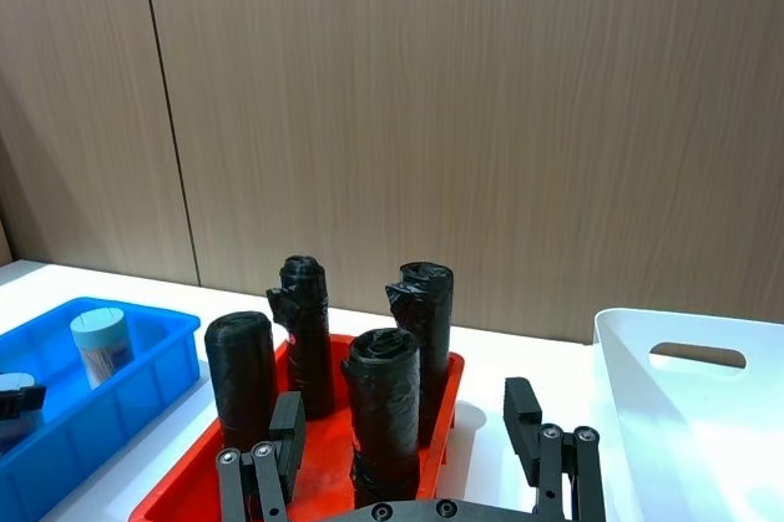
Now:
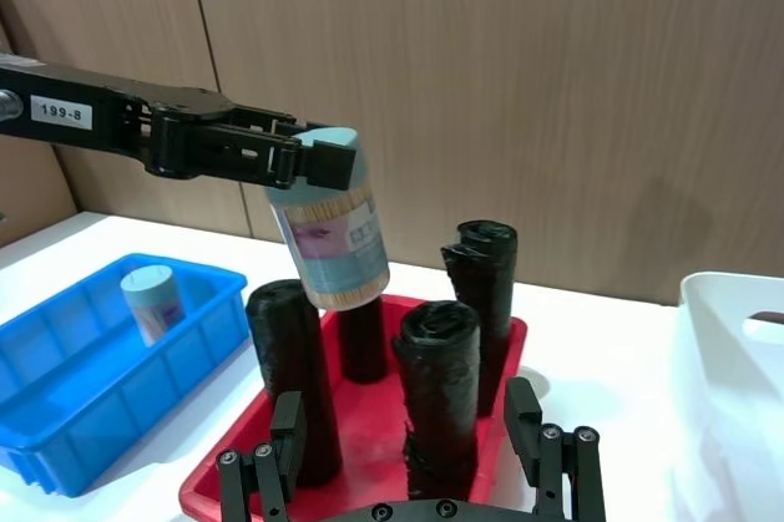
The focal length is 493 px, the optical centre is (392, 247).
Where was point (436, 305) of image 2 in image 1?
[381, 332]
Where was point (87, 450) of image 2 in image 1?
[28, 491]
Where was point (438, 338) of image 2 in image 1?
[383, 358]
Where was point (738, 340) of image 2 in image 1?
[646, 371]
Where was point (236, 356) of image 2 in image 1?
[185, 399]
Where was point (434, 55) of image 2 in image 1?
[380, 119]
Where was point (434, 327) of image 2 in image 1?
[379, 349]
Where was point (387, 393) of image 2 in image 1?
[333, 428]
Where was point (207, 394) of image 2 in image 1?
[155, 435]
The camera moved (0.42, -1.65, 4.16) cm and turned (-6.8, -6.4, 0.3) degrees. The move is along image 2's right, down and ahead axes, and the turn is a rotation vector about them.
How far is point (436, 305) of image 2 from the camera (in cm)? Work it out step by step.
Same point in image 1: (381, 332)
Lens distortion: small
Without the rotation = (381, 332) rotated by (6.8, 6.4, -0.3) degrees = (436, 273)
Disparity in y = 273 − 305 = -32 px
Pixels from centre = 273 − 247 = 26 px
Depth = (focal length × move down − pixels from centre × move ahead) ÷ disparity = (493 × (-1.65) − 26 × 4.16) ÷ (-32) = (-813.45 − 108.16) ÷ (-32) = -921.61 ÷ (-32) = 28.8 cm
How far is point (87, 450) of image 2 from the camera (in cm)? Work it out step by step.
Same point in image 1: (28, 491)
Lens distortion: small
Without the rotation = (28, 491) rotated by (6.8, 6.4, -0.3) degrees = (122, 410)
Disparity in y = 410 − 450 = -40 px
Pixels from centre = 410 − 247 = 163 px
Depth = (focal length × move down − pixels from centre × move ahead) ÷ disparity = (493 × (-1.65) − 163 × 4.16) ÷ (-40) = (-813.45 − 678.08) ÷ (-40) = -1491.53 ÷ (-40) = 37.3 cm
